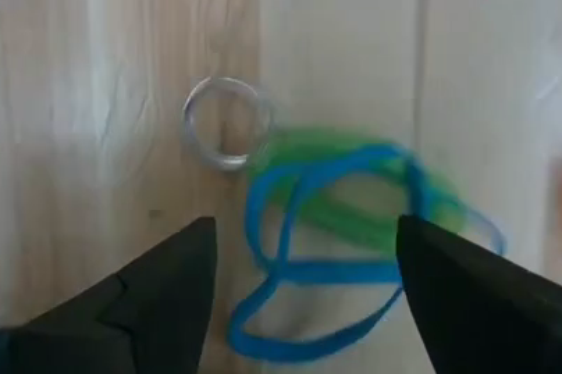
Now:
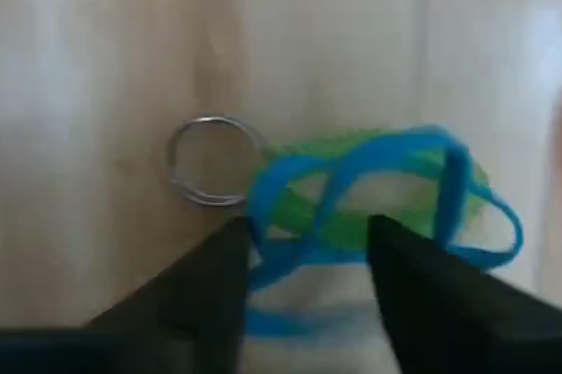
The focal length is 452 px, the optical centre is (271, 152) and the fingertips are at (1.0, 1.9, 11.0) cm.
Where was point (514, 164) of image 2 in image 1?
[512, 220]
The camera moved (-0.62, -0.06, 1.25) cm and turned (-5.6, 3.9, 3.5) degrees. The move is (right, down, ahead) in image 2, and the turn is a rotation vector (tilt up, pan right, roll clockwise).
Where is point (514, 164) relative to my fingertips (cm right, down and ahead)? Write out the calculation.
Same point in image 1: (512, 220)
Lens distortion: small
Without the rotation = (512, 220) rotated by (5.6, -3.9, -3.5) degrees = (474, 161)
Disparity in x = 474 - 514 = -40 px
Pixels from centre = 474 - 271 = 203 px
Depth = (focal length * move right - pixels from centre * move ahead) / disparity = (452 * (-0.62) - 203 * 1.25) / (-40) = (-280.24 - 253.75) / (-40) = -533.99 / (-40) = 13.3 cm
Right of the camera = (x - centre x) * depth / focal length = (514 - 271) * 13.3 / 452 = 7.2 cm
Down from the camera = (y - centre y) * depth / focal length = (164 - 152) * 13.3 / 452 = 0.4 cm
From the fingertips = (right, down, depth) - fingertips = (7.2, 0.4, 13.3) - (1.0, 1.9, 11.0) = (6.2, -1.5, 2.3) cm
Between the fingers? no
